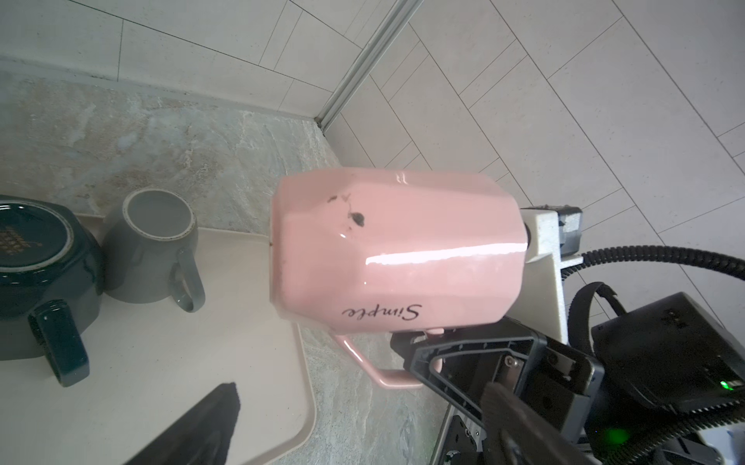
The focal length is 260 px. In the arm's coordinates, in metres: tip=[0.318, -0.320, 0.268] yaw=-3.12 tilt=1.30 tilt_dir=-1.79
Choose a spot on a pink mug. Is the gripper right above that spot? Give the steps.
Pink mug: at (399, 249)
Going straight down, the gripper lands at: (177, 463)
Gap right in the picture ~ -0.005 m (measured parallel to the ground, though from here the point appears right of the landing spot)
Gap up in the picture ~ 0.042 m
Picture right, in the arm's axes = (cos(yaw), sin(yaw)) = (cos(-3.12), sin(-3.12)) = (-1.000, -0.022)
Picture up, in the arm's axes = (-sin(yaw), cos(yaw)) = (0.022, -1.000)
Move = gap right * picture right + gap up * picture up = -0.005 * (-1.000, -0.022) + 0.042 * (0.022, -1.000) = (0.006, -0.042) m
New position = tip + move = (0.318, -0.320) + (0.006, -0.042) = (0.324, -0.362) m
Length of the move = sqrt(0.006**2 + (-0.042)**2) = 0.042 m
Lined up (within 0.02 m)? 0.042 >= 0.02, so no
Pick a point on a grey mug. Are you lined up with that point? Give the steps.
Grey mug: at (151, 229)
Going straight down, the gripper lands at: (177, 463)
Gap right in the picture ~ -0.101 m
Gap up in the picture ~ 0.135 m
Picture right, in the arm's axes = (cos(yaw), sin(yaw)) = (cos(-3.12), sin(-3.12)) = (-1.000, -0.022)
Picture up, in the arm's axes = (-sin(yaw), cos(yaw)) = (0.022, -1.000)
Move = gap right * picture right + gap up * picture up = -0.101 * (-1.000, -0.022) + 0.135 * (0.022, -1.000) = (0.104, -0.133) m
New position = tip + move = (0.318, -0.320) + (0.104, -0.133) = (0.422, -0.453) m
Length of the move = sqrt(0.104**2 + (-0.133)**2) = 0.169 m
Lined up (within 0.02 m)? 0.169 >= 0.02, so no
